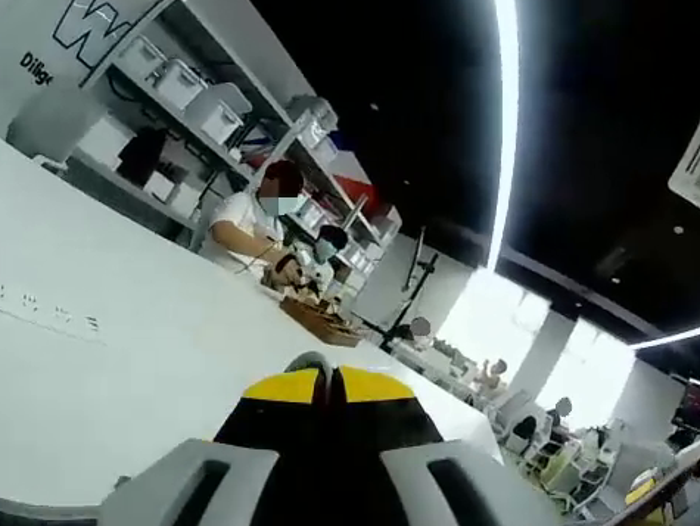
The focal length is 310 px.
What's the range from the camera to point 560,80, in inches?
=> Looks like 62.6 in.
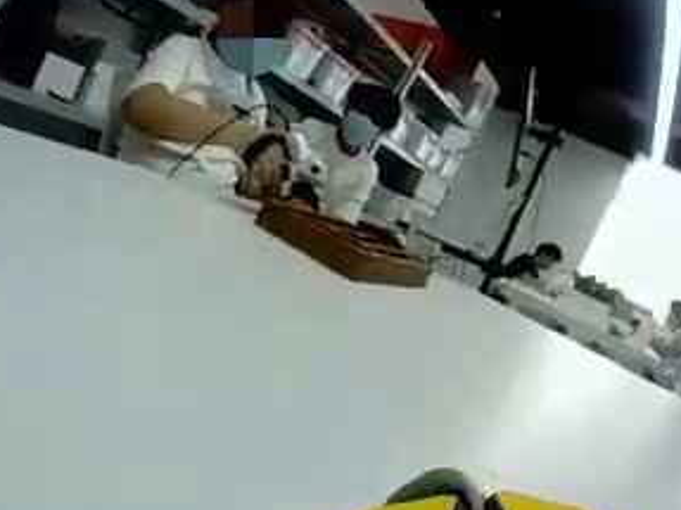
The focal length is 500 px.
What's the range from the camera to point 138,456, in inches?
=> Looks like 8.0 in.
